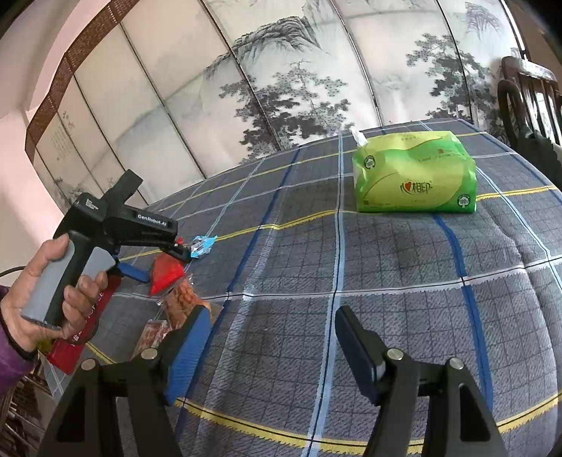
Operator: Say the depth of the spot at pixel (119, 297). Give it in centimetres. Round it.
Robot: 31 cm
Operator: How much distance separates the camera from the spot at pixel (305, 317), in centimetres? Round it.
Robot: 16 cm
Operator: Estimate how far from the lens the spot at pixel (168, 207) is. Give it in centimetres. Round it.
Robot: 61 cm
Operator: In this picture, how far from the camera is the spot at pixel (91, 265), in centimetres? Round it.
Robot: 17 cm
